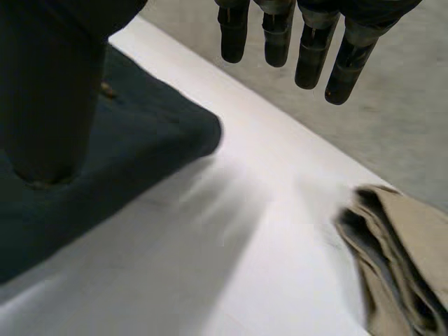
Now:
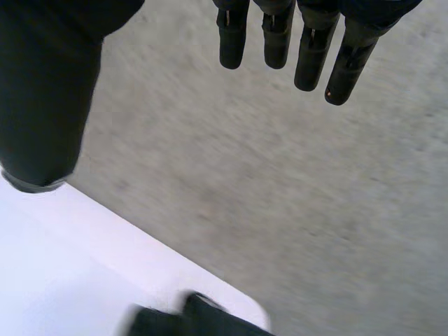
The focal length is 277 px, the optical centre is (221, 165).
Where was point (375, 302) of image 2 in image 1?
out of view
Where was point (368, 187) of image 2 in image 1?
out of view
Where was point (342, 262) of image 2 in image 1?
out of view
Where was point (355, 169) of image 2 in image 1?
out of view
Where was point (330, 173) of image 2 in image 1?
out of view
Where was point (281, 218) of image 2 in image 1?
out of view
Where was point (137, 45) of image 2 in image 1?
out of view
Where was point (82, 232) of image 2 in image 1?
[255, 112]
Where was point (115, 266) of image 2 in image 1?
[294, 144]
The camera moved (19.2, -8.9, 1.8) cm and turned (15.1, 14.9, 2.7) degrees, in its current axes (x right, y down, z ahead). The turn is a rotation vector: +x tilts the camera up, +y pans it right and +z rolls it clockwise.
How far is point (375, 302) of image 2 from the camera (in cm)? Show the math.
In image 1: out of view, so can't triangulate
Estimated depth: about 62.8 cm
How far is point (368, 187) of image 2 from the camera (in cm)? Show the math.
In image 1: out of view, so can't triangulate
Estimated depth: about 59.7 cm
